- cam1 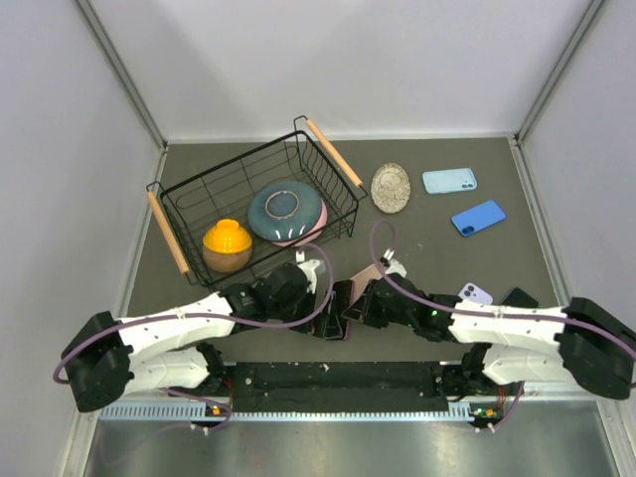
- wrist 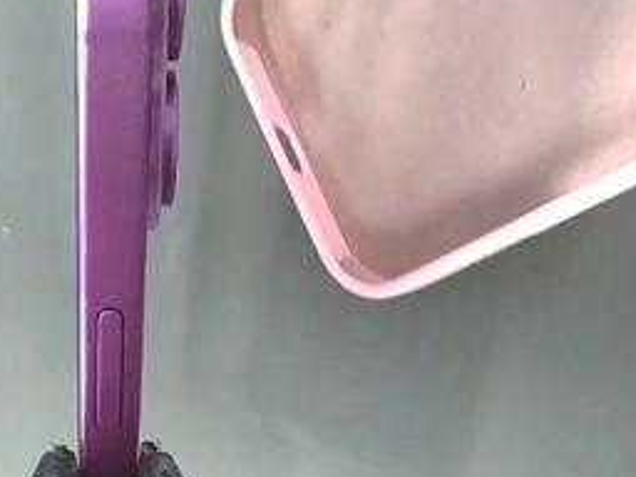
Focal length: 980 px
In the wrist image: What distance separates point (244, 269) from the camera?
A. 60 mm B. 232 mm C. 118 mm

B

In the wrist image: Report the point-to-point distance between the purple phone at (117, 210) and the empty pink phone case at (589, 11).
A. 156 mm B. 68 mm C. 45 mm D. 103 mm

D

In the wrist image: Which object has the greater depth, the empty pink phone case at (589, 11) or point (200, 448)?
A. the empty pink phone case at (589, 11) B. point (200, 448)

B

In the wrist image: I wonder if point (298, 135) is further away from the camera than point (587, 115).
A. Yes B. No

A

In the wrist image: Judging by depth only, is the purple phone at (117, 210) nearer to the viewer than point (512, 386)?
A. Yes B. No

A

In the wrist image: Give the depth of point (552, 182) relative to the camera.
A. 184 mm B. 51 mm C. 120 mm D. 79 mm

A

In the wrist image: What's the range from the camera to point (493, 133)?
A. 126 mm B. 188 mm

B

